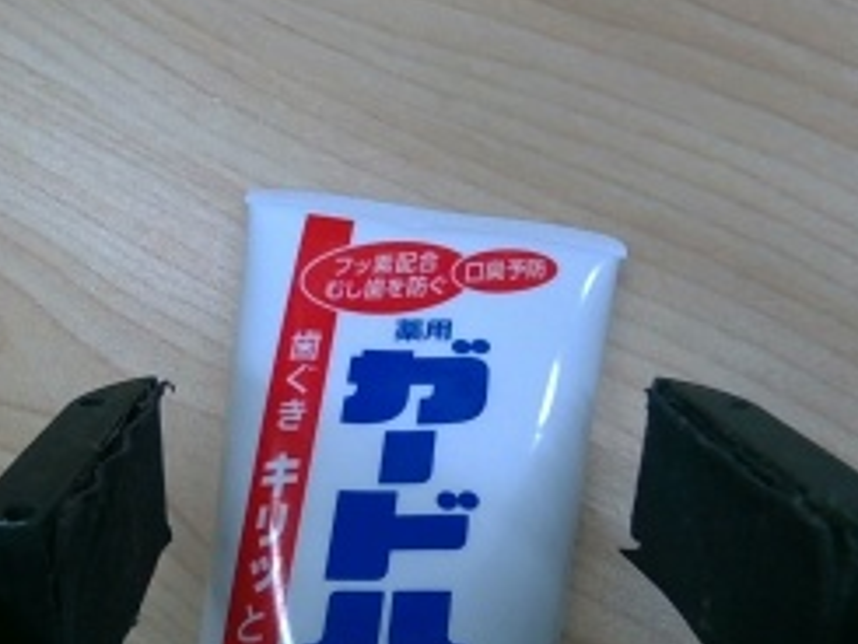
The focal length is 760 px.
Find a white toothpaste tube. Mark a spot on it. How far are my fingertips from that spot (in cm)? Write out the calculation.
Where the fingertips would meet: pixel (395, 421), depth ~ 11.2 cm
White toothpaste tube: pixel (418, 537), depth ~ 10.2 cm
Ahead = object depth - fingertip depth = 10.2 - 11.2 = -1.0 cm
Right of the fingertips ~ 0.2 cm
Down from the fingertips ~ 1.5 cm
Total distance = sqrt(ahead**2 + right**2 + down**2) = sqrt((-1.0)**2 + 0.2**2 + 1.5**2) = 1.8 cm
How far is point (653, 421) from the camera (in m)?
0.096
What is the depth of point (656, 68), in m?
0.137
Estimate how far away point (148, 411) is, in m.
0.090
